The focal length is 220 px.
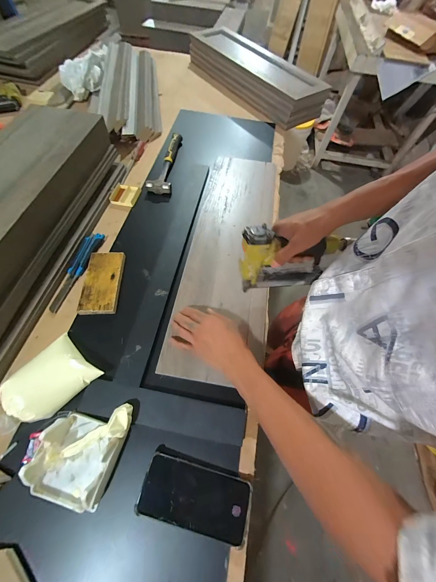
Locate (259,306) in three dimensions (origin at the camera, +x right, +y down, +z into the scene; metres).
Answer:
(0.089, 0.032, 0.477)

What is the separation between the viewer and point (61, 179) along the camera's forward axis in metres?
0.475

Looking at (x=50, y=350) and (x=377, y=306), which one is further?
(x=50, y=350)

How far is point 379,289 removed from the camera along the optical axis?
258 millimetres

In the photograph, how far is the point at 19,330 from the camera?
439mm

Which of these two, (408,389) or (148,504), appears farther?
(148,504)

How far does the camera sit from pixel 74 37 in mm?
974

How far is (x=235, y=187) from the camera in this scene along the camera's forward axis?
652 mm

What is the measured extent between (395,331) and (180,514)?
0.382 meters

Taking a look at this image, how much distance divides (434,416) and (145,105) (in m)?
1.136

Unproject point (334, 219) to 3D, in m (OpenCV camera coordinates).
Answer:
(0.182, -0.111, 0.349)

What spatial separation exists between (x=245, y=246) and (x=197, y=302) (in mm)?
167

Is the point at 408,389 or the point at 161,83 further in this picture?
the point at 161,83

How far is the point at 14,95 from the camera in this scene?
793mm

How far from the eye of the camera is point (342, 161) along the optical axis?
2.026 m

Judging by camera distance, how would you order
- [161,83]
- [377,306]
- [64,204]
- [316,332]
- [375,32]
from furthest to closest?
1. [375,32]
2. [161,83]
3. [64,204]
4. [316,332]
5. [377,306]

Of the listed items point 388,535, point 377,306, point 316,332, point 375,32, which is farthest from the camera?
point 375,32

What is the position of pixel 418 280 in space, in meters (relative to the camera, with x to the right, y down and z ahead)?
(0.187, -0.009, 0.207)

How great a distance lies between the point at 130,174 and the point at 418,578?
0.866 metres

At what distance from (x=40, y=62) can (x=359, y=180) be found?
2203 mm

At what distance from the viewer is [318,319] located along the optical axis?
383 mm

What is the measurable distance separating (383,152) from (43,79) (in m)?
2.366

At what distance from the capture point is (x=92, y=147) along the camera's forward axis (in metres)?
0.543
